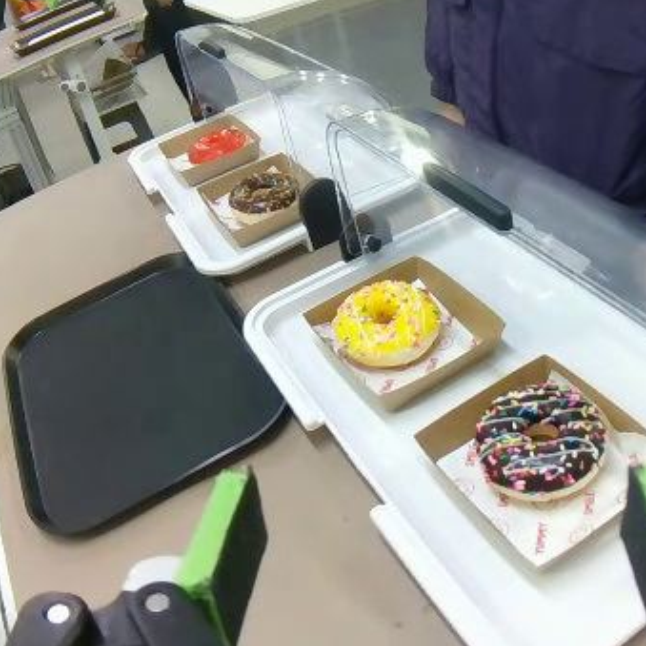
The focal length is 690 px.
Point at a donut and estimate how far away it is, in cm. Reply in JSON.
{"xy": [540, 437], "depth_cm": 46.0}
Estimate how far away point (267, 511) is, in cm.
49.0
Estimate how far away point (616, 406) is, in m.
0.48
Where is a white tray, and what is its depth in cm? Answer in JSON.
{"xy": [540, 627], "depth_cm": 38.3}
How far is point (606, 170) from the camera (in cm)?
66.5
